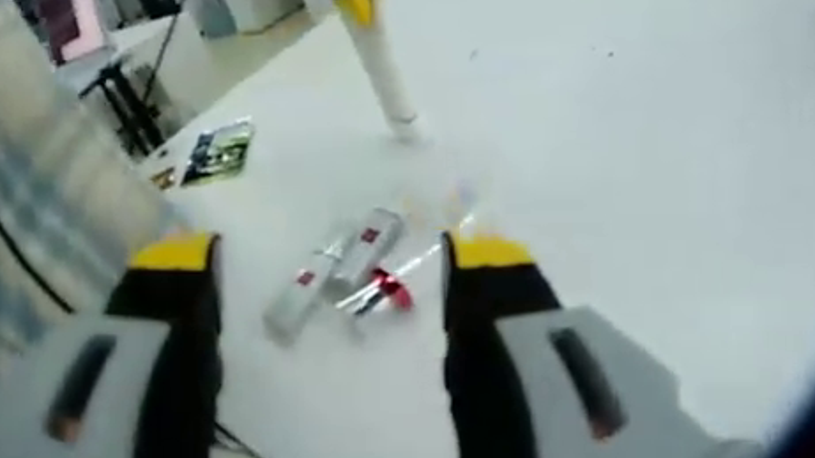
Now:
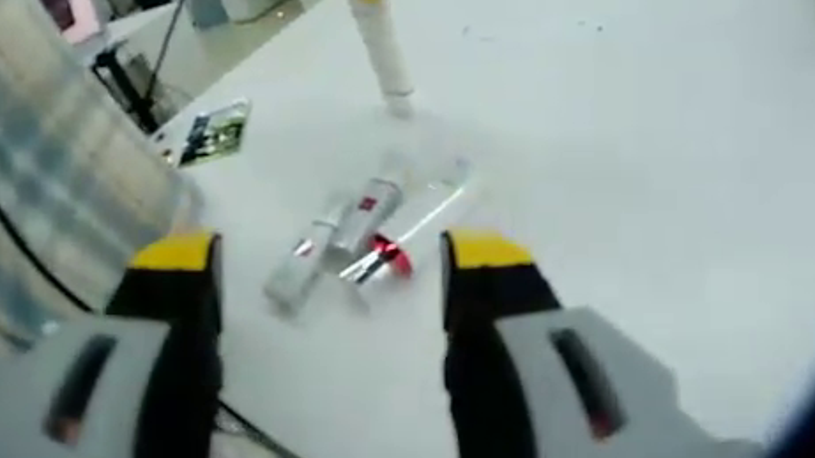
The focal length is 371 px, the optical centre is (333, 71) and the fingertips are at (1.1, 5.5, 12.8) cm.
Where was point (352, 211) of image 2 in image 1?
[354, 242]
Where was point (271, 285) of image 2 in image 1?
[269, 312]
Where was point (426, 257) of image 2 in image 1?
[427, 292]
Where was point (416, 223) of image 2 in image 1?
[419, 255]
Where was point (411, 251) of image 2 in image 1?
[411, 286]
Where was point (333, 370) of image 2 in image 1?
[329, 398]
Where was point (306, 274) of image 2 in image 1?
[305, 304]
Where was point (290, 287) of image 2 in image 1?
[289, 315]
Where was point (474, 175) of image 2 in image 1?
[479, 203]
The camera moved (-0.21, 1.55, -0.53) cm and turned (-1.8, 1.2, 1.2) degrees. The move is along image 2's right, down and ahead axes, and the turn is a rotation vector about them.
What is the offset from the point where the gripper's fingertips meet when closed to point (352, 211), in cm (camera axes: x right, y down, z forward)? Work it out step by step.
Same point in image 1: (354, 242)
Lens distortion: too large to triangulate
Estimated depth ≈ 30.8 cm
Right of the camera ≈ 1.7 cm
Down from the camera ≈ 12.3 cm
From the fingertips = (right, down, depth) - fingertips = (1.7, 12.3, 30.8) - (1.1, 5.5, 12.8) = (0.6, 6.8, 18.0) cm
Between the fingers? no
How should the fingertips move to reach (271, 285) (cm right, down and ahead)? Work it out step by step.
Same point in image 1: (269, 312)
Lens distortion: too large to triangulate
Estimated depth ≈ 26.2 cm
Right of the camera ≈ -5.0 cm
Down from the camera ≈ 17.4 cm
From the fingertips = (right, down, depth) - fingertips = (-5.0, 17.4, 26.2) - (1.1, 5.5, 12.8) = (-6.1, 11.9, 13.4) cm
Between the fingers? no
